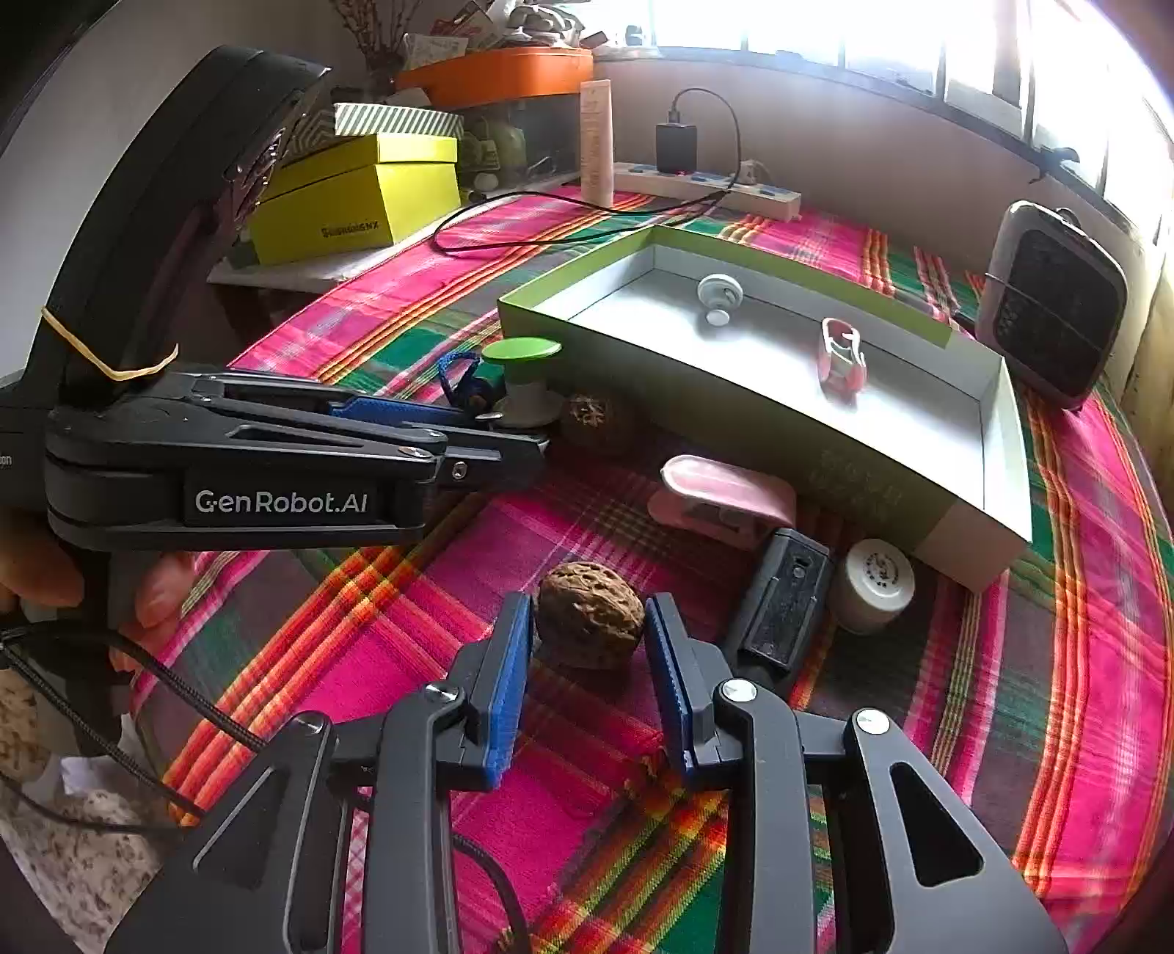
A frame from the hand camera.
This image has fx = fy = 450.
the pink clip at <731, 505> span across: 2.5 cm.
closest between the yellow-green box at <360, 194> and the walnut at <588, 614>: The walnut.
